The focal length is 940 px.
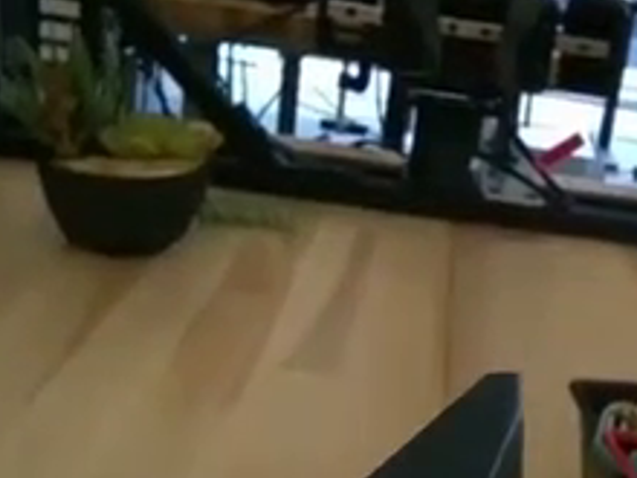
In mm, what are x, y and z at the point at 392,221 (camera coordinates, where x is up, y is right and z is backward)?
(13, 59, -740)

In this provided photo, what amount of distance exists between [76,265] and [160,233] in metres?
0.052

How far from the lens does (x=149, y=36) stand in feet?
2.566

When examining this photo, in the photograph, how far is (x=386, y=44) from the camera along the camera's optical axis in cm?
56.6

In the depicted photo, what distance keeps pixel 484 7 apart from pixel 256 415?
0.910 feet

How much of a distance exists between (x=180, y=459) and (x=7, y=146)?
44.1 cm

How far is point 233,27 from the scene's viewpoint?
1.835 m

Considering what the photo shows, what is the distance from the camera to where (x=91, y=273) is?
0.600 meters

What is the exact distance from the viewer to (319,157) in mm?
814

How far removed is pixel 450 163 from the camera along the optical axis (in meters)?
0.754

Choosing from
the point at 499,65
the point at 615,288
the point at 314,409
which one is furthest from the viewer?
the point at 615,288

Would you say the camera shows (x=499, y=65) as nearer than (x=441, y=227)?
Yes

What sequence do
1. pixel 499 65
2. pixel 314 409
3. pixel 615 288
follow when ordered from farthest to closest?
pixel 615 288 → pixel 499 65 → pixel 314 409

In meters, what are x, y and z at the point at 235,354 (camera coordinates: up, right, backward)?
(-0.060, -0.040, -0.515)

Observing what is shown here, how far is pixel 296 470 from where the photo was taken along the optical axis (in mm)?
415

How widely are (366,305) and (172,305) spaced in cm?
11.0

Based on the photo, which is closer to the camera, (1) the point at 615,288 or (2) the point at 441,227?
(1) the point at 615,288

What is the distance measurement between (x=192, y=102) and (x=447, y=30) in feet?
0.876

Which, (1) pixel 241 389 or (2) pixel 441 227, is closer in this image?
(1) pixel 241 389

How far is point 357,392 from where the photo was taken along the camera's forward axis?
485 mm

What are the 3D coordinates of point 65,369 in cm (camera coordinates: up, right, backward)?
(-6.2, -11.6, -48.7)

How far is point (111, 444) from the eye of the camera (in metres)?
0.429

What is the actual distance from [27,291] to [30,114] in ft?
0.406
